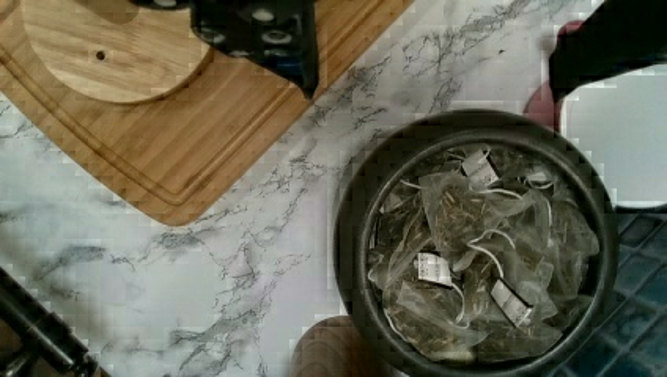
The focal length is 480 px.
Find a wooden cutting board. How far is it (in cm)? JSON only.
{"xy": [167, 148], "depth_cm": 38.0}
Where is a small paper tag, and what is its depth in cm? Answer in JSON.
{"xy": [431, 266], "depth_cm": 25.1}
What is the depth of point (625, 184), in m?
0.320
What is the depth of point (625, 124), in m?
0.320
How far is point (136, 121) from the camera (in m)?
0.378
